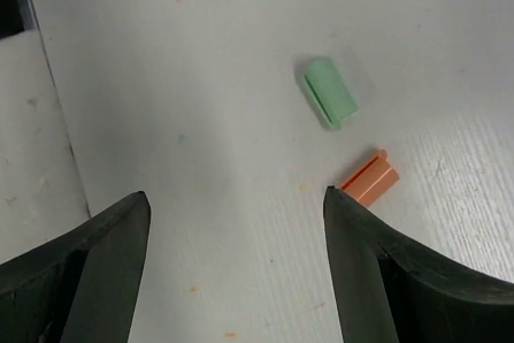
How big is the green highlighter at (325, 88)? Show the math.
Real span ~ 3.9 cm
Edges: (310, 62), (343, 118)
Span in the image = sqrt((343 - 310)**2 + (118 - 62)**2) = 65 px
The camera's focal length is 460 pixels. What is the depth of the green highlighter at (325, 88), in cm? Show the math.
Distance from the camera = focal length * real span / span in the image = 460 * 3.9 / 65 = 27.6 cm
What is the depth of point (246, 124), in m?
0.296
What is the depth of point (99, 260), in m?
0.100
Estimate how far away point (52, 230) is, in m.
0.308
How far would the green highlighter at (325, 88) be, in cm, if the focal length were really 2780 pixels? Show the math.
Distance from the camera = focal length * real span / span in the image = 2780 * 3.9 / 65 = 166.8 cm
